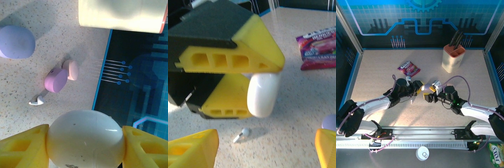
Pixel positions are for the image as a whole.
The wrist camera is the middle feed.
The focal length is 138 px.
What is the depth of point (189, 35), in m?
0.069
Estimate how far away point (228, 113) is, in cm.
13.1
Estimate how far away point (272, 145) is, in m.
0.229
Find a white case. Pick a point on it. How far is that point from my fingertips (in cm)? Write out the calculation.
Where the fingertips would meet: at (266, 136), depth ≈ 9.3 cm
White case: at (261, 93), depth ≈ 9.1 cm
Forward = object depth − fingertip depth = 9.1 − 9.3 = -0.2 cm
Right of the fingertips ≈ -0.3 cm
Down from the fingertips ≈ -2.9 cm
Straight-line distance = √(forward² + right² + down²) = √((-0.2)² + (-0.3)² + (-2.9)²) = 2.9 cm
